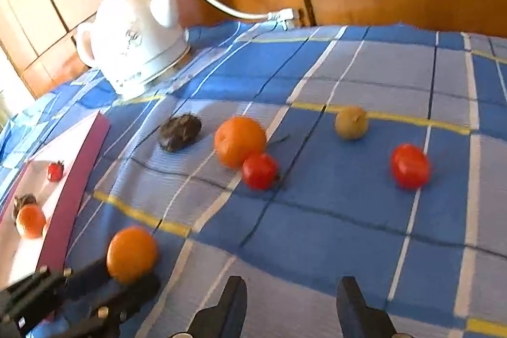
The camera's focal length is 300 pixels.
**Question:** Suppose someone pokes the red cherry tomato at pixel (411, 169) so it slides right in the picture; does it go away from the centre or toward the centre of the frame?
**Answer:** away from the centre

**Question:** Sliding the camera sideways to centre the small yellow-brown fruit at pixel (352, 119), which way should it move, left or right?
**Answer:** right

